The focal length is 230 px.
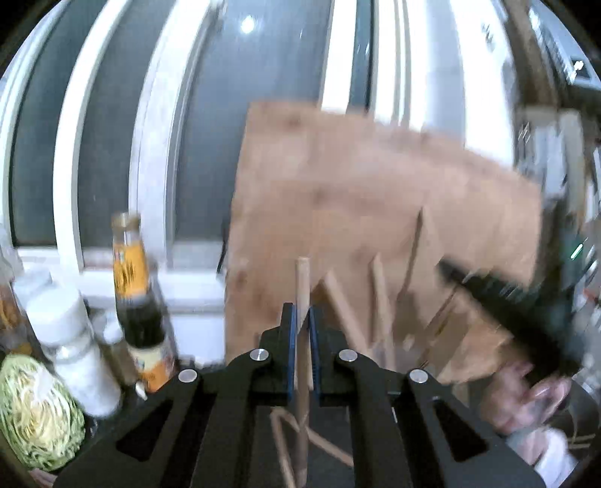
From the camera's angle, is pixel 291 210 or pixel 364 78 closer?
pixel 291 210

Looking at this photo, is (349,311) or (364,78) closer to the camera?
(349,311)

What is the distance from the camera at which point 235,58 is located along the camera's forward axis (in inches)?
9.94

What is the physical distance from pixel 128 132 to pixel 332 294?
13.23 inches

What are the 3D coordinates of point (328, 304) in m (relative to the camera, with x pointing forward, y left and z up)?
(0.268, -0.035, -0.064)

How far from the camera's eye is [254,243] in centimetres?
27.4

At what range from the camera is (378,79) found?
0.341 m

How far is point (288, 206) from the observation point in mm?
266

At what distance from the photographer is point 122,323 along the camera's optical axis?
192mm

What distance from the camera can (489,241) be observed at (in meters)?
0.261

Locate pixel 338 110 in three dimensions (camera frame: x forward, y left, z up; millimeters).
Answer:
(245, -49, 173)

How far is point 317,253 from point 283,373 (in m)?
0.206

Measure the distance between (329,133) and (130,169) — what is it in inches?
10.21

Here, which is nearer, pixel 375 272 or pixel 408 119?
pixel 375 272

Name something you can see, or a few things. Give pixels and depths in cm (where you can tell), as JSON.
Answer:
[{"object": "cut cabbage", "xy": [36, 409]}, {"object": "window", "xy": [113, 131]}, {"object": "wooden chopstick", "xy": [302, 285], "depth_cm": 11.6}, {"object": "white shaker", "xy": [75, 349]}, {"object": "wooden cutting board", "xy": [357, 195], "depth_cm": 26.1}, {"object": "dark sauce bottle", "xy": [137, 300], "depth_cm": 19.5}]

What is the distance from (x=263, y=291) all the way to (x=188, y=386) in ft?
0.736

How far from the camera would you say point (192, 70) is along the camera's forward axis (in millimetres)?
246

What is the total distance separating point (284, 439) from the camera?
216 mm
